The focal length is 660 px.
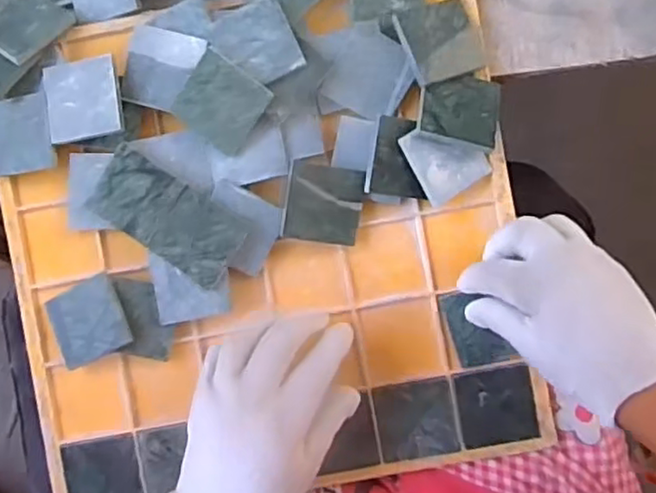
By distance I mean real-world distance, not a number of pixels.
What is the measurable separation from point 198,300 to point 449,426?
0.181 meters

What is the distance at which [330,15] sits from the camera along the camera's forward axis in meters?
0.427

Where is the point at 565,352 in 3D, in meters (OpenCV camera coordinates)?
(0.125, 0.056, 0.356)

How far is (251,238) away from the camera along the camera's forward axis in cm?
42.1

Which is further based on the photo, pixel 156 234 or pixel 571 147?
pixel 571 147

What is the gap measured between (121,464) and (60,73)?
260 millimetres

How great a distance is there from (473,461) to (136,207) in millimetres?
273

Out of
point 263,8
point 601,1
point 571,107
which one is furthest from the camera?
point 571,107

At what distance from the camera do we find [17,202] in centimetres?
43.6

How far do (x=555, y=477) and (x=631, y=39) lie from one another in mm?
285

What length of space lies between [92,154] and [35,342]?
0.133m

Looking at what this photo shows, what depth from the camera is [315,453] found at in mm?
374

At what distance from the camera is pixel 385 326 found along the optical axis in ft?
1.422

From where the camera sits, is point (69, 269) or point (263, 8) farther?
point (69, 269)

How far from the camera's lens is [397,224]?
1.425 ft

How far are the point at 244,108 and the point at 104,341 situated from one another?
0.176 metres

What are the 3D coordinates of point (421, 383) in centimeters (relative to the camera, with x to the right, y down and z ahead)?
(6.0, 8.9, 43.2)

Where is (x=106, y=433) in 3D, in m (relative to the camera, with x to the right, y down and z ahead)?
(-0.148, 0.125, 0.431)

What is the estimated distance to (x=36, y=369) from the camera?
432mm

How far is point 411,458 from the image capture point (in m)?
0.431

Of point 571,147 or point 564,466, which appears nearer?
point 564,466

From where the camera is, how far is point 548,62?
1.422 feet

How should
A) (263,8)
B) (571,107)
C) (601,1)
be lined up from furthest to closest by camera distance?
(571,107)
(601,1)
(263,8)
